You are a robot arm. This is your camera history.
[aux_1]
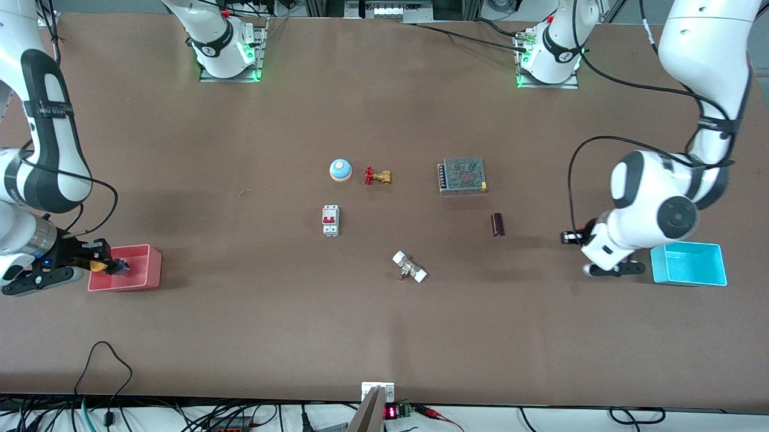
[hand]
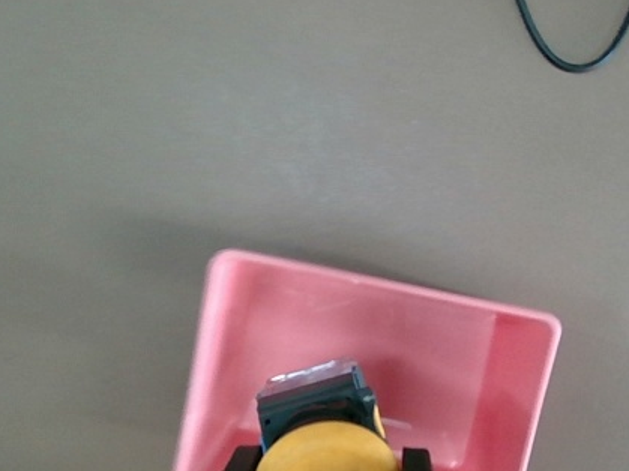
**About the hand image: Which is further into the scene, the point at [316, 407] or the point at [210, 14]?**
That's the point at [210, 14].

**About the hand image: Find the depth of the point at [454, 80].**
The camera is 29.1 centimeters from the point at [454, 80].

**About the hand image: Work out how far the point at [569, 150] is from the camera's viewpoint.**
Its depth is about 28.8 centimeters.

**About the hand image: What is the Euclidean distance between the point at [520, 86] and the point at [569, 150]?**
4.1 centimeters

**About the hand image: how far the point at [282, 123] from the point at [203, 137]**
I'd say 4.1 centimeters.

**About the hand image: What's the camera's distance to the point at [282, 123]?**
29.9 centimeters.

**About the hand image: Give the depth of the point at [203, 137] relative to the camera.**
Looks like 30.2 centimeters.

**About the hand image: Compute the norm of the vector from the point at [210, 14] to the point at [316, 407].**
approx 20.8 centimeters

